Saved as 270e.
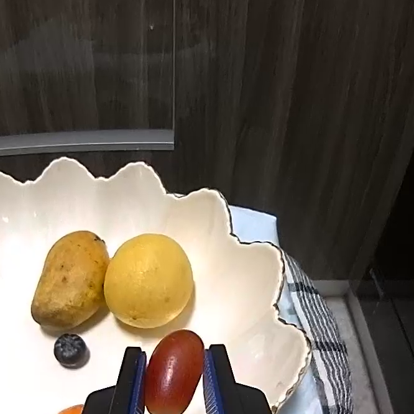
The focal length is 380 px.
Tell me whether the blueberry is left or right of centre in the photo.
Left.

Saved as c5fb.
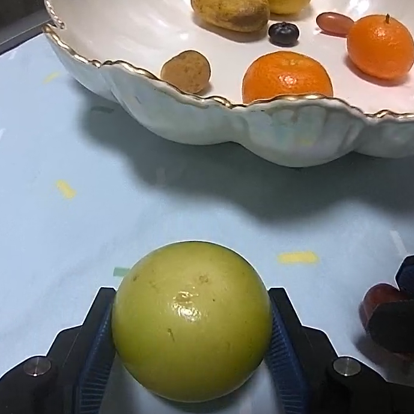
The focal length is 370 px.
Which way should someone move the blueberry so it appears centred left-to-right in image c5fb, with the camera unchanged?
Left.

